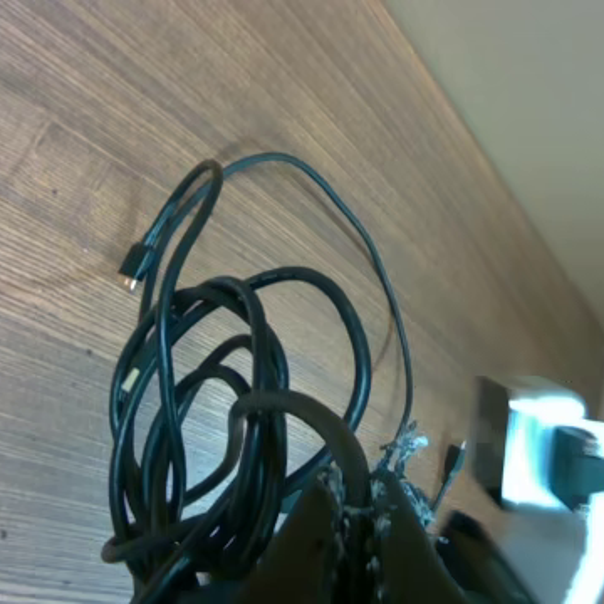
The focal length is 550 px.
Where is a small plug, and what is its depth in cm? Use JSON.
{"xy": [135, 265], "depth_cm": 32.6}
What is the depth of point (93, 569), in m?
0.31
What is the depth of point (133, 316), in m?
0.33
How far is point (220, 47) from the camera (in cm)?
36.7
